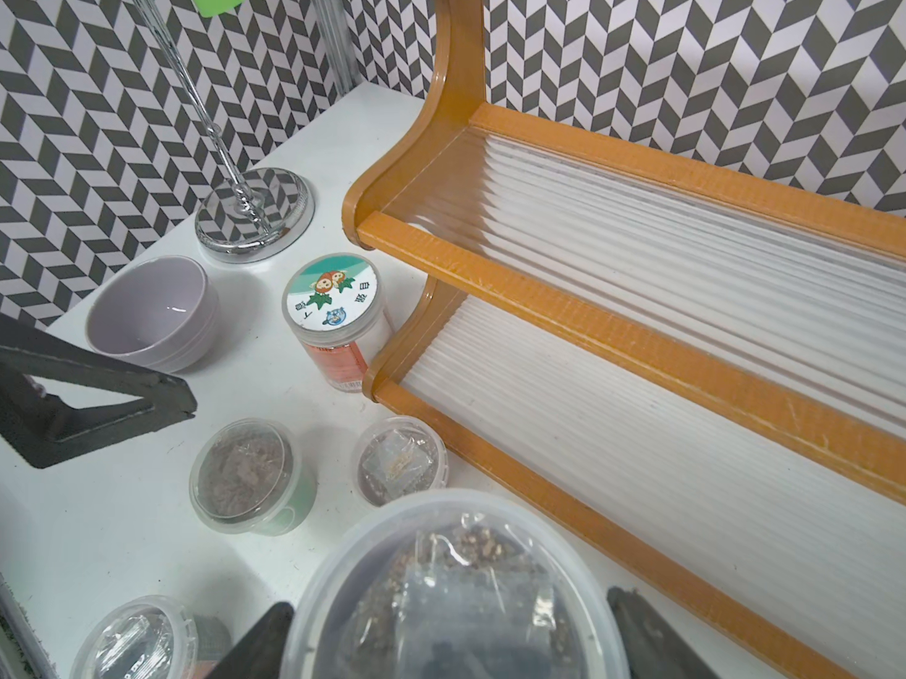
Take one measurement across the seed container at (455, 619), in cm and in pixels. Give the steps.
Real size ≈ 6.3 cm
Edge pixels: (296, 609), (610, 609)
Size in the image = 610 - 296 = 314 px
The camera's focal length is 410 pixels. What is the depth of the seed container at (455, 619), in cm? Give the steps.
Depth = focal length * real size / size in the image = 410 * 6.3 / 314 = 8.2 cm
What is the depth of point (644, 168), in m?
0.25
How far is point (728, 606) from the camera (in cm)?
26.5
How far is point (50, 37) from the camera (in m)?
0.43
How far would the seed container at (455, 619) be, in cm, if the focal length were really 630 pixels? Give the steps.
Depth = focal length * real size / size in the image = 630 * 6.3 / 314 = 12.6 cm
